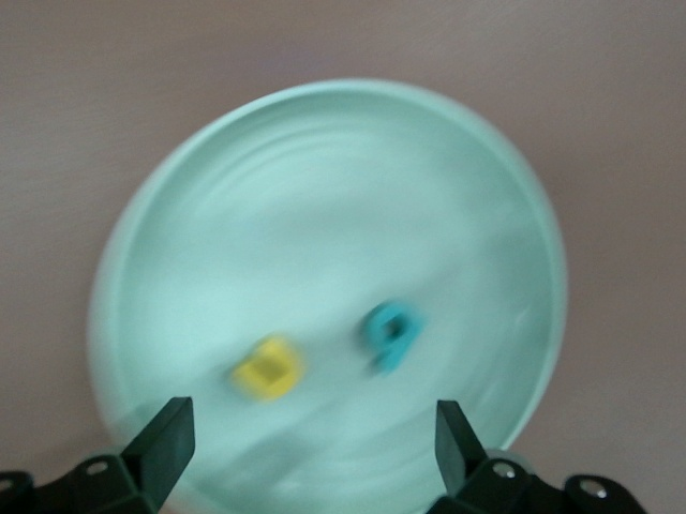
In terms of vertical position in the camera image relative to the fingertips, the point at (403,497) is further down.
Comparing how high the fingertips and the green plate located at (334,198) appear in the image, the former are lower.
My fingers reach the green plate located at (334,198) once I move 0.6 cm to the right, 8.3 cm up and 3.0 cm forward.
